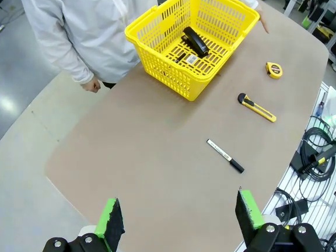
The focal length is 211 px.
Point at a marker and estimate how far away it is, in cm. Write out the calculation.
Pixel: (224, 156)
Opposite edges: (207, 140), (243, 171)
Apparent size = sqrt((243 - 207)^2 + (171 - 140)^2) = 48 px
True size: about 13.7 cm
Depth = focal length * true size / apparent size = 211 * 13.7 / 48 = 60.2 cm
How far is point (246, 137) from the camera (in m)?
0.604
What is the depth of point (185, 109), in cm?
63.2
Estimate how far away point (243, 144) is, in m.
0.599
